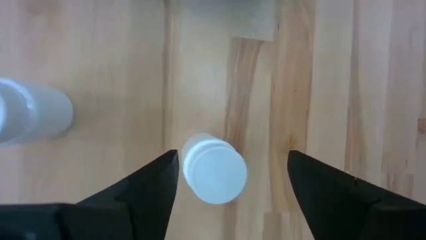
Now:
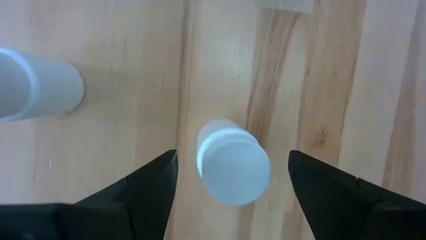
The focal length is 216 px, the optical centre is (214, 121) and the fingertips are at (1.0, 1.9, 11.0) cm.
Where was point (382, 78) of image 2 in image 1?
[333, 92]
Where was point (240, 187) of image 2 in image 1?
[222, 186]
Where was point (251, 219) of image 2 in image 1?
[235, 220]
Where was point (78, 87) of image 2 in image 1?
[67, 110]
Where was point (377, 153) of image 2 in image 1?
[336, 155]
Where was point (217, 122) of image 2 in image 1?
[199, 135]
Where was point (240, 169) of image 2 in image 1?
[221, 171]
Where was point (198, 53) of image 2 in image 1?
[178, 75]
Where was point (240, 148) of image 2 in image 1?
[221, 154]
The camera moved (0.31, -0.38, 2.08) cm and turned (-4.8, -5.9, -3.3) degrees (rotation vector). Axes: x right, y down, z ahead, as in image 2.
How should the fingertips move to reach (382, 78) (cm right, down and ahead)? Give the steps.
Match in image 1: (333, 92)
Lens distortion: small
Without the rotation = (333, 92) rotated by (4.8, 5.9, 3.3) degrees = (368, 79)
Shift in x = 368 - 382 = -14 px
Pixels from centre = 368 - 214 = 154 px
Depth = (focal length × move right - pixels from centre × move ahead) / shift = (216 × 0.31 - 154 × 2.08) / (-14) = (66.96 - 320.32) / (-14) = -253.36 / (-14) = 18.1 cm
Right of the camera ≈ 14.2 cm
Down from the camera ≈ -3.7 cm
Offset = (right, down, depth) - fingertips = (14.2, -3.7, 18.1) - (1.0, 1.9, 11.0) = (13.2, -5.6, 7.1) cm
Is that point where the fingertips would close? no
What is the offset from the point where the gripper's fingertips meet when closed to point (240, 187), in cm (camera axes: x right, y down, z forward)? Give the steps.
Match in image 1: (222, 186)
Lens distortion: small
Without the rotation = (222, 186) rotated by (4.8, 5.9, 3.3) degrees = (241, 168)
Shift in y = 168 - 187 = -19 px
Pixels from centre = 168 - 121 = 47 px
Depth = (focal length × move down - pixels from centre × move ahead) / shift = (216 × (-0.38) - 47 × 2.08) / (-19) = (-82.08 - 97.76) / (-19) = -179.84 / (-19) = 9.5 cm
Right of the camera = (x - centre x) × depth / focal length = (240 - 214) × 9.5 / 216 = 1.1 cm
Down from the camera = (y - centre y) × depth / focal length = (187 - 121) × 9.5 / 216 = 2.9 cm
Offset = (right, down, depth) - fingertips = (1.1, 2.9, 9.5) - (1.0, 1.9, 11.0) = (0.1, 1.0, -1.5) cm
Is that point where the fingertips would close? yes
